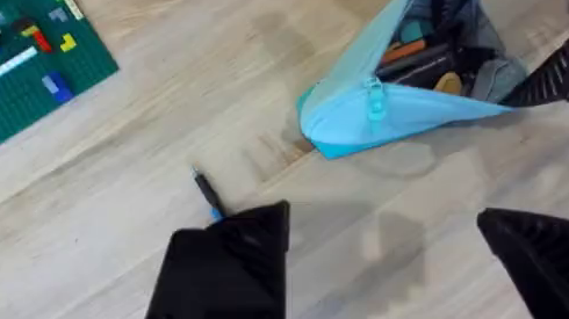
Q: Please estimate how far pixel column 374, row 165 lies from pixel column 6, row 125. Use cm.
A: 40.6
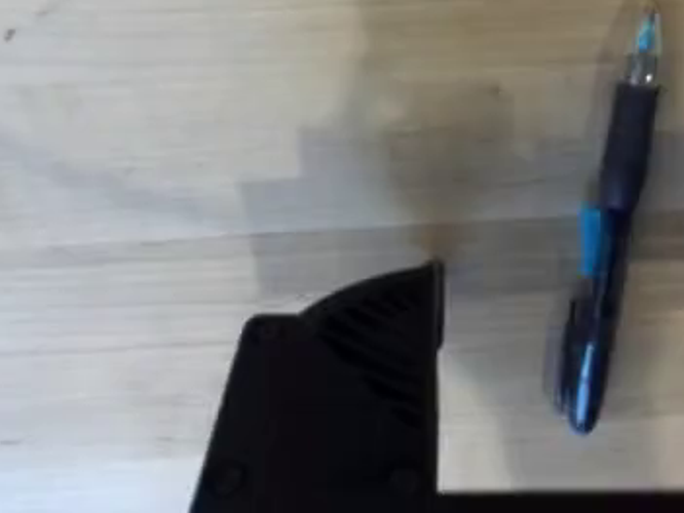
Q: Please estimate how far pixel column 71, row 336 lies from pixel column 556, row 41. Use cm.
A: 15.8
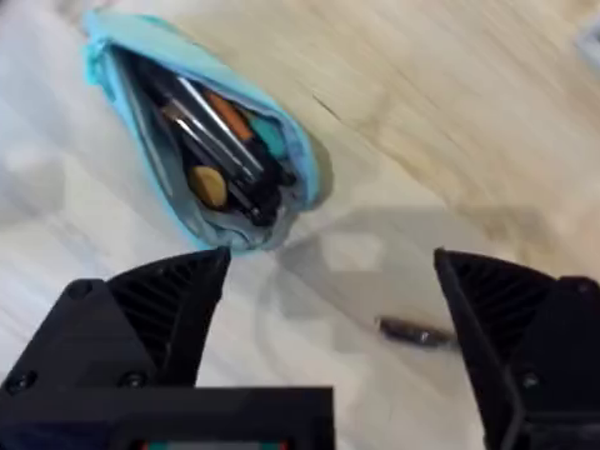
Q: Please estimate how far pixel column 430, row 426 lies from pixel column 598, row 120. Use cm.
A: 32.1
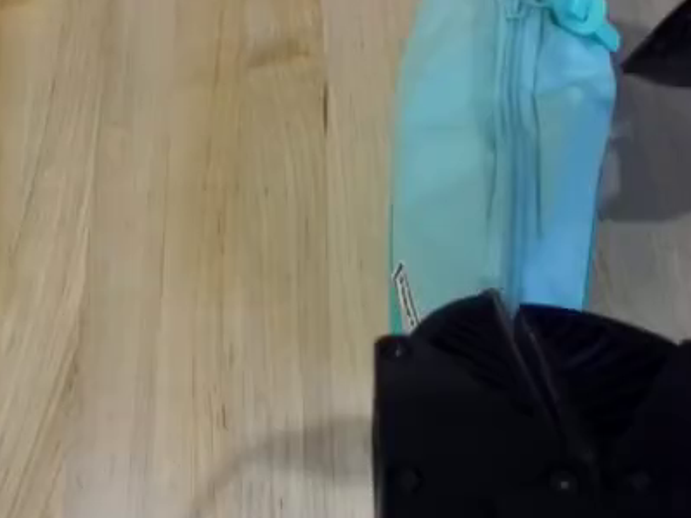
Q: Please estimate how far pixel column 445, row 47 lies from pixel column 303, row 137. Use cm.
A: 10.8
